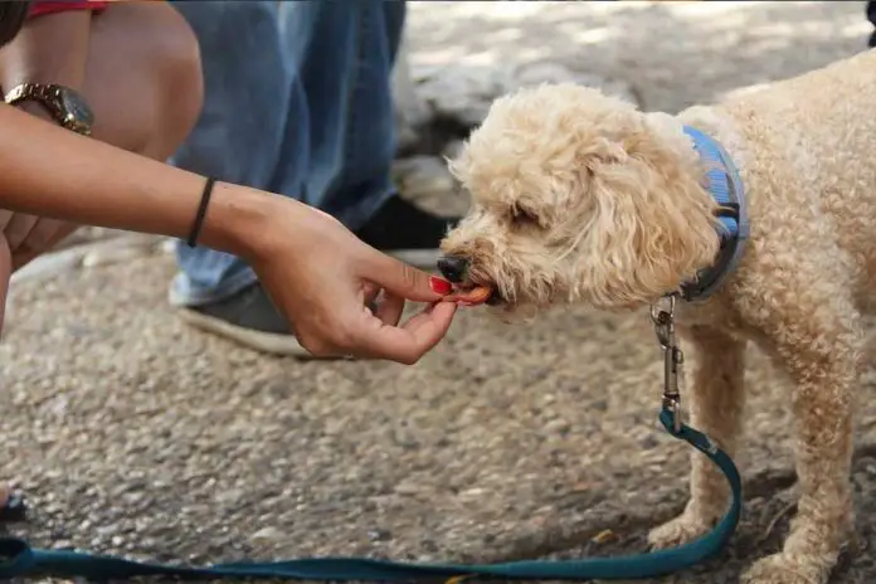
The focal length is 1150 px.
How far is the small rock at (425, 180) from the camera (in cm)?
375.8
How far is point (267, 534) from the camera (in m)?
2.123
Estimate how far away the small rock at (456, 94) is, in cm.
410.2
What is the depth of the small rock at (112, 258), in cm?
362.9
